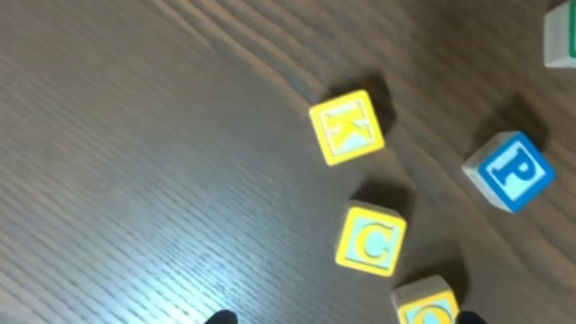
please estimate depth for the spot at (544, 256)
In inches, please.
10.9 in
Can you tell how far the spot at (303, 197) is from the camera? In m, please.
0.286 m
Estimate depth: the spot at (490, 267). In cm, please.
27.9 cm
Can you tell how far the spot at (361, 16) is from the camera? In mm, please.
280 mm
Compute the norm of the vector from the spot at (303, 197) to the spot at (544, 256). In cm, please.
13.9 cm
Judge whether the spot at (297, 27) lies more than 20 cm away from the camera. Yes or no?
yes
